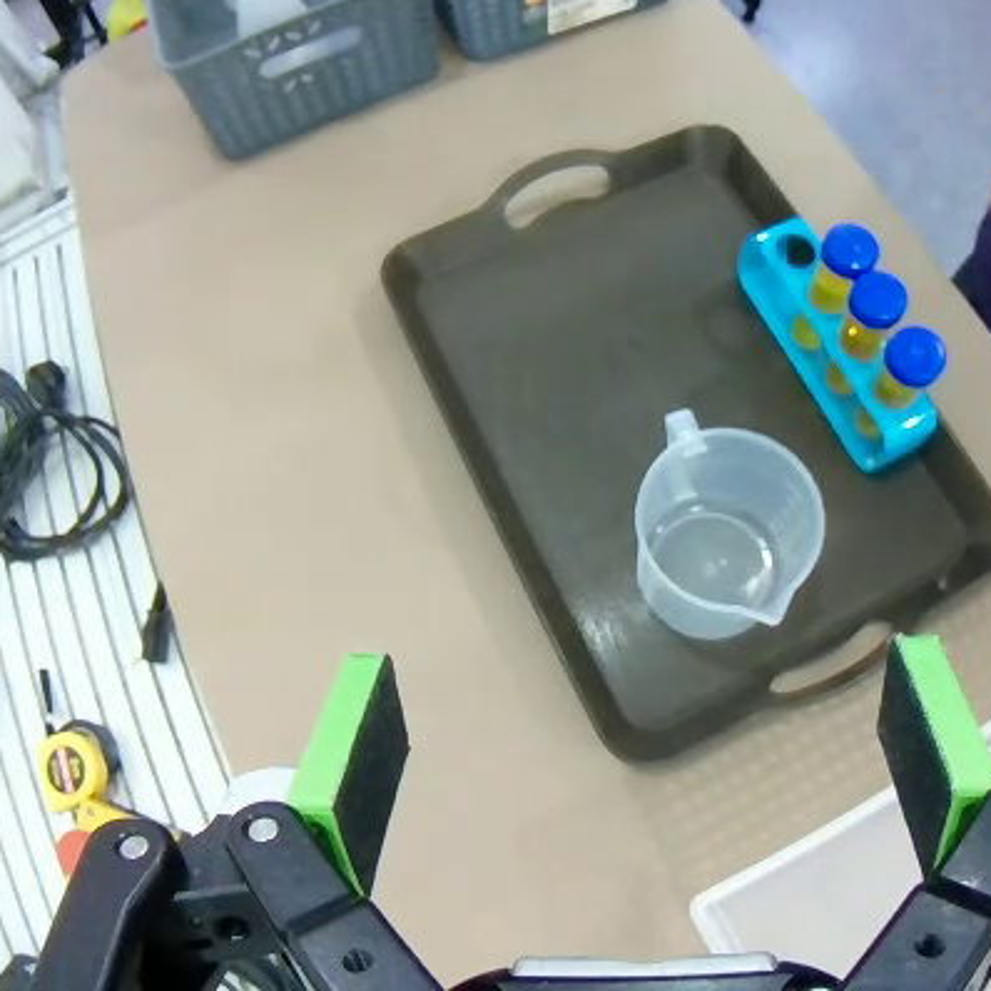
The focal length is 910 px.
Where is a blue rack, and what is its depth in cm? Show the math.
Pixel: (780, 255)
Opposite edges: (760, 232), (908, 454)
Apparent span = √((908 - 760)² + (454 - 232)²) = 267 px
True span ≈ 17.3 cm
Depth = focal length · true span / apparent span = 910 · 17.3 / 267 = 59.0 cm
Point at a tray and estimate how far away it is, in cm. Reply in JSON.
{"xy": [563, 329], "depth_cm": 61.7}
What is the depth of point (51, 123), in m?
1.84
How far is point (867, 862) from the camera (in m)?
0.47
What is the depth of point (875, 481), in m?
0.57
